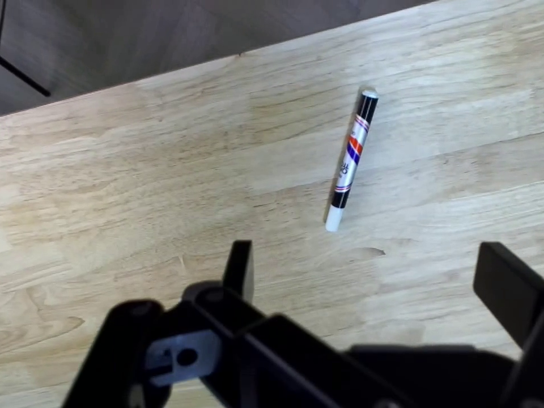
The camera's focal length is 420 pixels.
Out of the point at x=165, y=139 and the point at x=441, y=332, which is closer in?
Looking at the point at x=165, y=139 and the point at x=441, y=332, the camera sits closer to the point at x=165, y=139.
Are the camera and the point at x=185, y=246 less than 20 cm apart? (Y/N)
N
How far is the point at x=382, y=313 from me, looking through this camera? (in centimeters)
The scene depth at the point at x=382, y=313 is 49.4 cm.
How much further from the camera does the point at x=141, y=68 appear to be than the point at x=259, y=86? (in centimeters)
The point at x=141, y=68 sits deeper in the scene than the point at x=259, y=86, by 67.9 cm.
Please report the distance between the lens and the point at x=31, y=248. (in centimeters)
From where the picture was taken, the point at x=31, y=248 is about 48.0 cm away.
